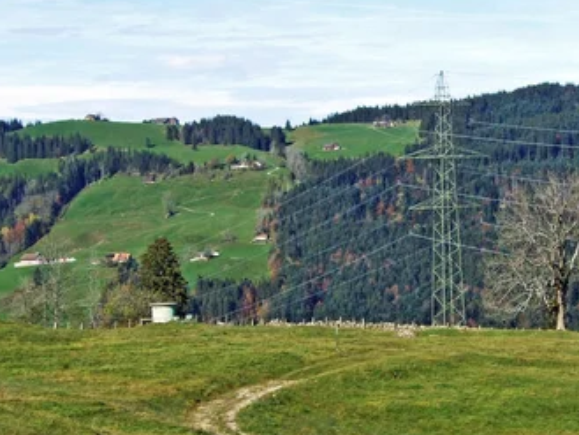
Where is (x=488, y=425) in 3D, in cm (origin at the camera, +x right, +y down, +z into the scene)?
(1097, 1149, 6055)

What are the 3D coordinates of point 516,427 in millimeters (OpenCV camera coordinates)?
(12547, 11601, 60522)

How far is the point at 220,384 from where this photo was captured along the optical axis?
6552 cm

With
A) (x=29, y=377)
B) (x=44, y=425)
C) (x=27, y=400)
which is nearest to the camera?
(x=44, y=425)

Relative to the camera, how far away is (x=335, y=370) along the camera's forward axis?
7126 centimetres

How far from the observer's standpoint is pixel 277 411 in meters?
58.8

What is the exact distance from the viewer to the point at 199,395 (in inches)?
2462

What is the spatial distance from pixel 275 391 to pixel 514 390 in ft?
49.6

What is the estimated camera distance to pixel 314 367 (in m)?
73.0

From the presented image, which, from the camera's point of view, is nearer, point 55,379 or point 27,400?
point 27,400

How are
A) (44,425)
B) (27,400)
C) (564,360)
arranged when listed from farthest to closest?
(564,360) → (27,400) → (44,425)

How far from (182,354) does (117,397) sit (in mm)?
14188

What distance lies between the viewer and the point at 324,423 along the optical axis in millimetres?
58027

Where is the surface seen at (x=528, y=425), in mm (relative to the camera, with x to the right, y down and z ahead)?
(13336, 11596, 60965)

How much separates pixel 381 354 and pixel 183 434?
3091 cm

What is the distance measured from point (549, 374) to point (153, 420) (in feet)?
100

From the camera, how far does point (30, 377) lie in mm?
64267

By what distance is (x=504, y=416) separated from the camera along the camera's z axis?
204 feet

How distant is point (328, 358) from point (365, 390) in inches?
378

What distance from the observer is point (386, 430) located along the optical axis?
58.5m

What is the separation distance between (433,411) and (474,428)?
333cm

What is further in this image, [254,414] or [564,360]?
[564,360]

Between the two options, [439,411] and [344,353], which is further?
[344,353]
